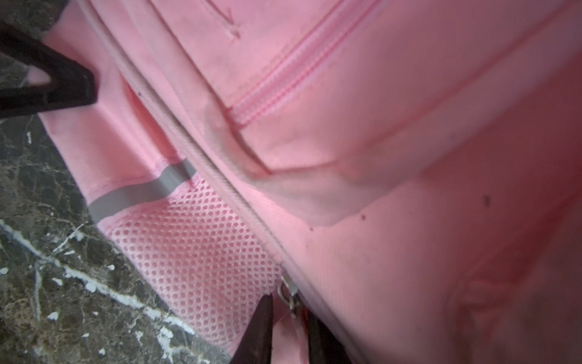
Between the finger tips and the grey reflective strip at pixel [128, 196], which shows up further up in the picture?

the grey reflective strip at pixel [128, 196]

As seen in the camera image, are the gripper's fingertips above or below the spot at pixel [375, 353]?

above

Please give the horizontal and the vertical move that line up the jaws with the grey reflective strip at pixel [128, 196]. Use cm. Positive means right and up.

(-7.2, 4.2)

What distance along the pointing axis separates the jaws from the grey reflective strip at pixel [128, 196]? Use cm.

2.1

